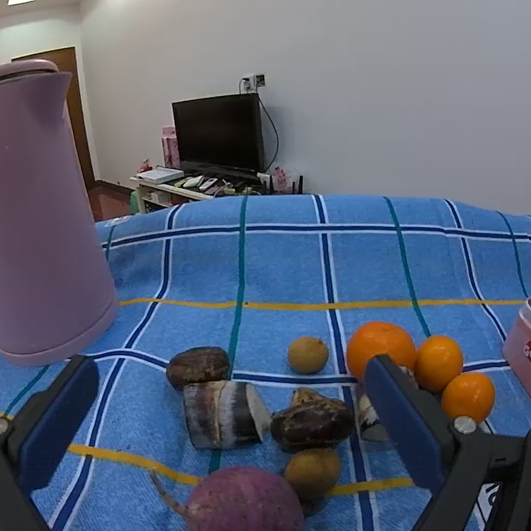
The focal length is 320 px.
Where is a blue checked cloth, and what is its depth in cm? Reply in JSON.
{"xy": [397, 261], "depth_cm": 27.3}
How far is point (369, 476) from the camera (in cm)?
13.1
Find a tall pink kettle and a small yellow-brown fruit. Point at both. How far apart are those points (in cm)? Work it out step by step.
Tall pink kettle: pixel (2, 162), depth ≈ 16.4 cm
Small yellow-brown fruit: pixel (307, 351), depth ≈ 19.9 cm
Offset across the image ≈ 23.5 cm
Depth offset = 19.9 - 16.4 = 3.5 cm
Straight-line distance = √(offset across the image² + depth offset²) = √(23.5² + 3.5²) = 23.8 cm
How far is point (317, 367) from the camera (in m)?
0.200
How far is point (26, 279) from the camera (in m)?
0.201
